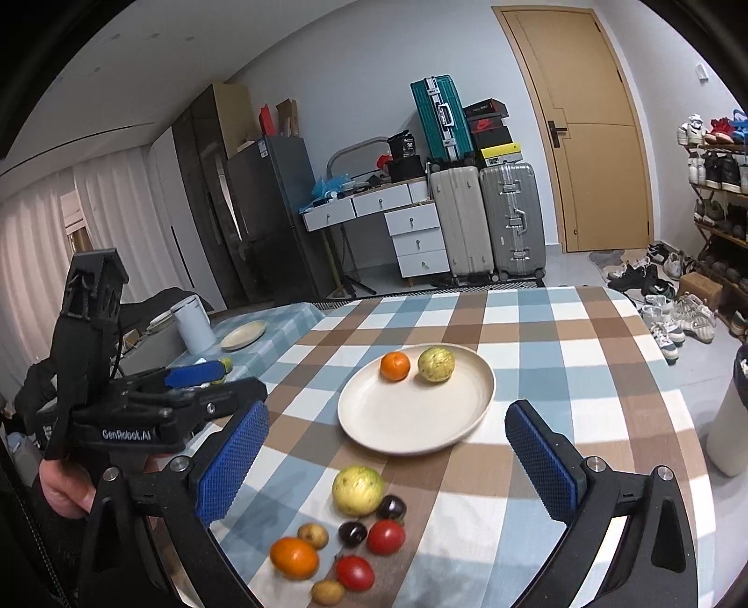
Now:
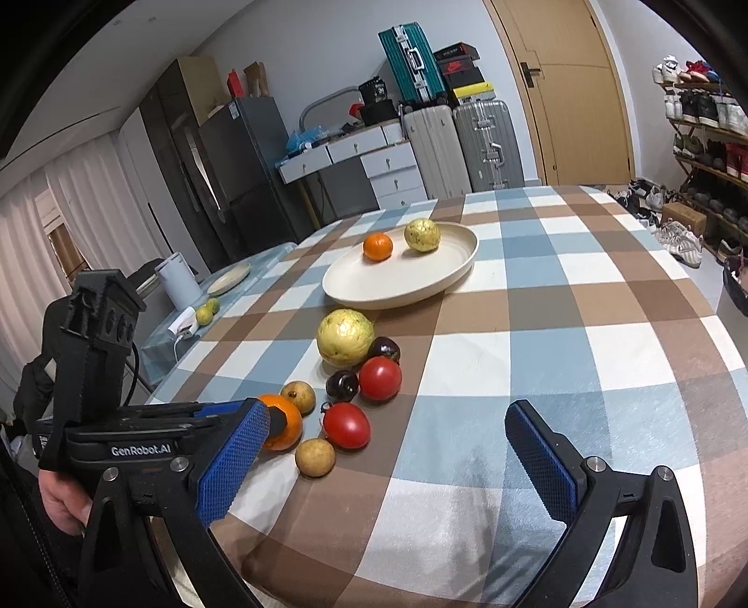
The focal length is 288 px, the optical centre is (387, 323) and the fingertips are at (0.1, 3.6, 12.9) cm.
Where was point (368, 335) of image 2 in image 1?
[379, 496]
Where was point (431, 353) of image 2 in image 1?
[434, 510]
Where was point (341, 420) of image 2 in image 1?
[350, 569]
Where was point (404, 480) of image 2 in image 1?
out of view
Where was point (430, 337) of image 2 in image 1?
[435, 493]
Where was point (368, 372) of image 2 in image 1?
[376, 532]
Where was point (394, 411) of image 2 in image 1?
[396, 562]
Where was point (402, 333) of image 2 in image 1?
[410, 484]
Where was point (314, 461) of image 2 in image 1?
[328, 598]
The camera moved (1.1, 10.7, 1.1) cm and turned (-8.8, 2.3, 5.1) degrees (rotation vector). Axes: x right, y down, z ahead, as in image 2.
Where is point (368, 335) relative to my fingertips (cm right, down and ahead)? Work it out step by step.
Match in image 1: (379, 496)
Lens distortion: too large to triangulate
Estimated depth ≈ 22.9 cm
Right of the camera = (x − centre x) × depth ÷ focal length = (368 − 387) × 22.9 ÷ 288 = -1.5 cm
Down from the camera = (y − centre y) × depth ÷ focal length = (335 − 323) × 22.9 ÷ 288 = 1.0 cm
From the fingertips = (right, down, depth) − fingertips = (-1.5, 1.0, 22.9) − (0.1, 3.6, 12.9) = (-1.6, -2.6, 10.0) cm
Between the fingers? no
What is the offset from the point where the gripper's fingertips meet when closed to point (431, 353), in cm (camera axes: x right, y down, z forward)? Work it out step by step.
Match in image 1: (434, 510)
Lens distortion: too large to triangulate
Estimated depth ≈ 23.3 cm
Right of the camera = (x − centre x) × depth ÷ focal length = (431 − 387) × 23.3 ÷ 288 = 3.6 cm
Down from the camera = (y − centre y) × depth ÷ focal length = (353 − 323) × 23.3 ÷ 288 = 2.4 cm
From the fingertips = (right, down, depth) − fingertips = (3.6, 2.4, 23.3) − (0.1, 3.6, 12.9) = (3.5, -1.2, 10.4) cm
Between the fingers? no
